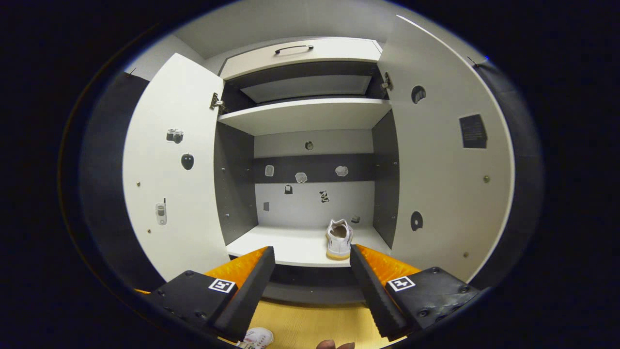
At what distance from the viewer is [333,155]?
0.61m

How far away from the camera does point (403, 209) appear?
0.955 ft

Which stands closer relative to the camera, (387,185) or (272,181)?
(387,185)

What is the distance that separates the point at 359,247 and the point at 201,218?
35.9cm

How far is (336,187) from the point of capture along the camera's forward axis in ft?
2.01

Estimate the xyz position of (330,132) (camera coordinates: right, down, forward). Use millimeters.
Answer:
(80, -215, 618)

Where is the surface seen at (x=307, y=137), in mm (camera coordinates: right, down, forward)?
(-12, -191, 629)

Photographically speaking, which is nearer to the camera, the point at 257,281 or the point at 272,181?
the point at 257,281

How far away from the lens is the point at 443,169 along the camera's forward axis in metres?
0.15

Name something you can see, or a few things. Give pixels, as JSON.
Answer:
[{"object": "handle", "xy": [289, 48]}]

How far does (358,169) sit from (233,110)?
0.54 metres

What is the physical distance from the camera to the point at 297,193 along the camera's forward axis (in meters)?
0.63

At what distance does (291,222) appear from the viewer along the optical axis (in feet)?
2.08

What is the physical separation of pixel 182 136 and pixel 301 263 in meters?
0.45

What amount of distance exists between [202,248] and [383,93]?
653mm

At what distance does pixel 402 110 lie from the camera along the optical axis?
250 millimetres

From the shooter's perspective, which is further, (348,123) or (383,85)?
(348,123)

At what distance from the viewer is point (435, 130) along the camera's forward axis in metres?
0.16
